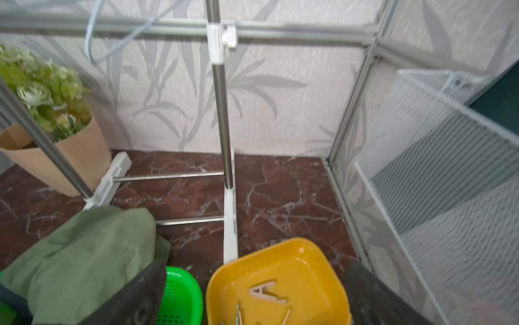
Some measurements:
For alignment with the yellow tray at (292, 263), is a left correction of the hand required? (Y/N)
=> N
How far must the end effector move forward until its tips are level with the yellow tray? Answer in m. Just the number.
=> 0.22
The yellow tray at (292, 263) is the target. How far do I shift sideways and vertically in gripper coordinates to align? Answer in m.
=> 0.09 to the right / 0.30 down
